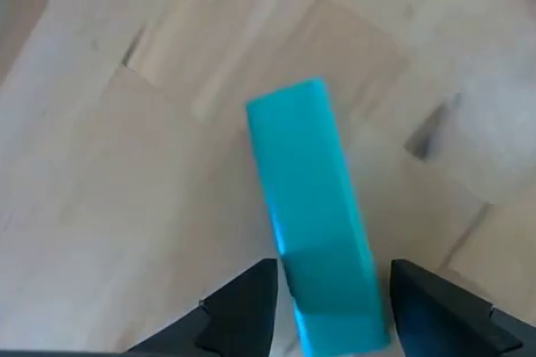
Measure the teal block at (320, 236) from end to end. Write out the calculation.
Actual size ≈ 7.1 cm
Endpoints: (284, 89), (349, 354)
Apparent size = √((349 - 284)² + (354 - 89)²) = 273 px
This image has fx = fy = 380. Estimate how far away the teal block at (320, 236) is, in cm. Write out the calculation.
Depth = focal length · actual size / apparent size = 380 · 7.1 / 273 = 9.9 cm
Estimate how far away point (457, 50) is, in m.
0.10
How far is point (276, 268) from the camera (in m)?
0.10
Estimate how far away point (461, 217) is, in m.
0.10
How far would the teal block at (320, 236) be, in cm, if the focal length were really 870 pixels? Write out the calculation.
Depth = focal length · actual size / apparent size = 870 · 7.1 / 273 = 22.6 cm
